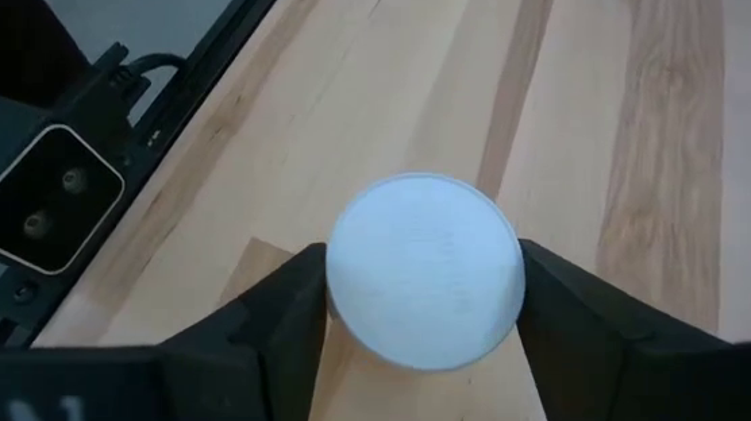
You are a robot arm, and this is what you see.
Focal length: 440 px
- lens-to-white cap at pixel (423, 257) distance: 10 cm
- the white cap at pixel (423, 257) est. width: 4 cm
